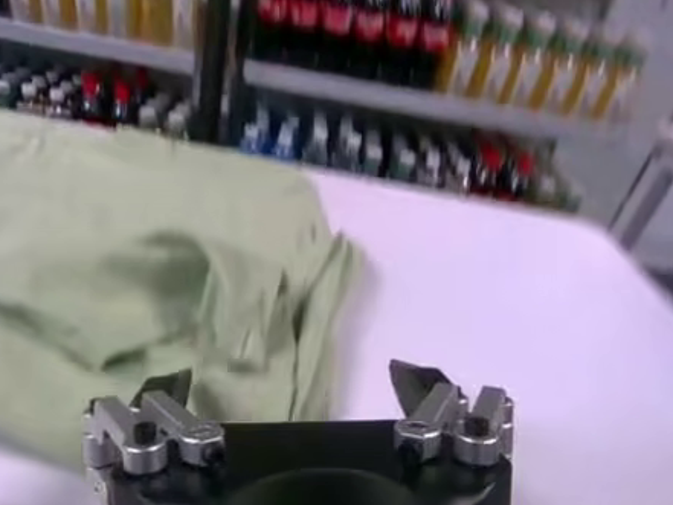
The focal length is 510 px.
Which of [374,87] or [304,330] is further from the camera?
[374,87]

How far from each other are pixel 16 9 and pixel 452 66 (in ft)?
3.19

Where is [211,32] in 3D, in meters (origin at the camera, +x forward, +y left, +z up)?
(1.003, 0.252, 0.440)

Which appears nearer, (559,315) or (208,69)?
(559,315)

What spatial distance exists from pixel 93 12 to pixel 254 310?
1.08 m

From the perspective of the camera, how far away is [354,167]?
1.24m

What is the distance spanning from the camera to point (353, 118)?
137.8cm

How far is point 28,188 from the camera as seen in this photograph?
349mm

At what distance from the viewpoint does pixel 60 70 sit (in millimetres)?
1284

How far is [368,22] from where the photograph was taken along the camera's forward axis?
1.11 metres

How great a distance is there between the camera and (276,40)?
1124 millimetres

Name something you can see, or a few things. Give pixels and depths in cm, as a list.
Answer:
- bunched sleeve [299, 325]: 29.5 cm

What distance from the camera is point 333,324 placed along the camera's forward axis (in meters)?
0.30

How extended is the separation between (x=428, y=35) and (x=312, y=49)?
0.25 m

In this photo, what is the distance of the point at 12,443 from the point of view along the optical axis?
19.5 cm

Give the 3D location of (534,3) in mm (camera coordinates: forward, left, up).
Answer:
(1417, -519, 657)

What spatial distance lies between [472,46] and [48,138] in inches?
37.97
